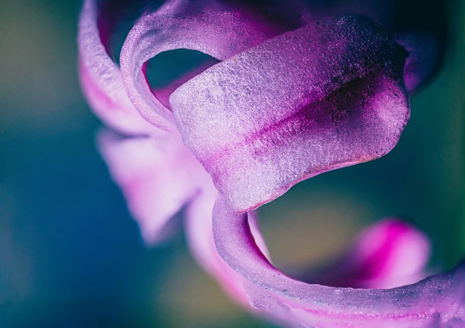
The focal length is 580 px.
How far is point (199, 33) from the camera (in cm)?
2.8
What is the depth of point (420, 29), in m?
0.029
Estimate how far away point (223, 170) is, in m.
0.027
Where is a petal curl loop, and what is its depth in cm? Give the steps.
Location: (294, 109)
Opposite edges: (191, 149), (402, 65)
Apparent size = √((402 − 191)² + (149 − 65)²) = 227 px
Actual size ≈ 1.0 cm
Depth = focal length × actual size ÷ apparent size = 580 × 1.0 ÷ 227 = 2.6 cm
